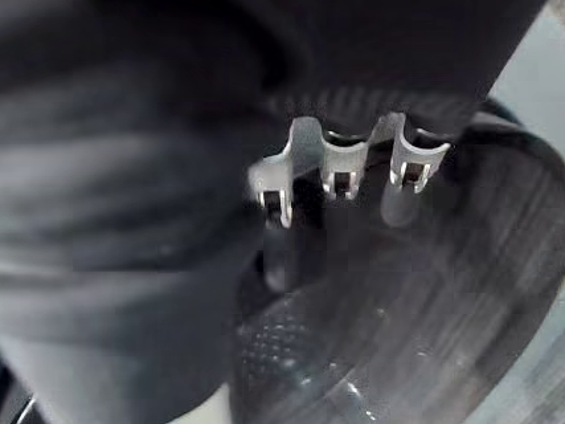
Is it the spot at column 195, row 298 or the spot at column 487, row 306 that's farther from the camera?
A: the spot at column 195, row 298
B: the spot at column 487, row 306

B

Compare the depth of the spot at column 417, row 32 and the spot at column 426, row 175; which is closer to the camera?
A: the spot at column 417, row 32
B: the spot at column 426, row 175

A

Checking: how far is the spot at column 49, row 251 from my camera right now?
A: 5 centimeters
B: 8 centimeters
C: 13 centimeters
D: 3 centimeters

A

